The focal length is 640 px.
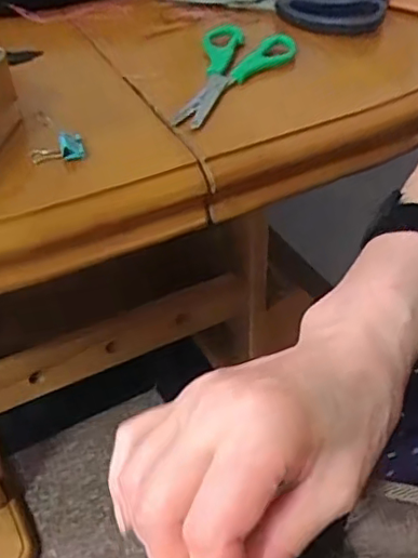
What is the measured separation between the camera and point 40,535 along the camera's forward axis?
96.3 centimetres

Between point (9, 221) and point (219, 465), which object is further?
point (9, 221)

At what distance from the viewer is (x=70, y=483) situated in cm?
102.5

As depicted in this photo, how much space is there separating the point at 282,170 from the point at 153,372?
31.47 inches

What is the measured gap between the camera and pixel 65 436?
1.076 metres

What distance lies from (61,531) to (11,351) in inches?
12.85

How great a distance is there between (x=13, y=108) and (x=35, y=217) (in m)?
0.080

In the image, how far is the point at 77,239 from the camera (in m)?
0.351

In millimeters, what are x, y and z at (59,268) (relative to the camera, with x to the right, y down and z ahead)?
(-82, -5, 360)

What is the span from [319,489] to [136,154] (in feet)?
0.817

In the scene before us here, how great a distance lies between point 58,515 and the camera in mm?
986

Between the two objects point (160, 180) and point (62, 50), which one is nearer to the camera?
point (160, 180)

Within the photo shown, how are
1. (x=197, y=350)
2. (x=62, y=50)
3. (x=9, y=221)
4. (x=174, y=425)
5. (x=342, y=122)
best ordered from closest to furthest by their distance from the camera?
(x=174, y=425), (x=9, y=221), (x=342, y=122), (x=62, y=50), (x=197, y=350)

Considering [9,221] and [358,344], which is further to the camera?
[9,221]

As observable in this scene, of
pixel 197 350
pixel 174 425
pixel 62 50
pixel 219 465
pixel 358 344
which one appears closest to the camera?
pixel 219 465

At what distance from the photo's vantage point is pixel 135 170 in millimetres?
409

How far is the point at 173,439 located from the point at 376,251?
14.5cm

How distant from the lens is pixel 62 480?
1.028 metres

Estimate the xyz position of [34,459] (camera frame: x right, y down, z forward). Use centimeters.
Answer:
(-28.8, 29.6, 104.3)

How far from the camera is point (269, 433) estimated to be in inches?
8.55

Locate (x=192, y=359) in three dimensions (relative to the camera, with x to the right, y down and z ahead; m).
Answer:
(-0.030, 0.151, 1.188)

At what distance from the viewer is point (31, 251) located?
34.2cm

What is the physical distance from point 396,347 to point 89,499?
842mm
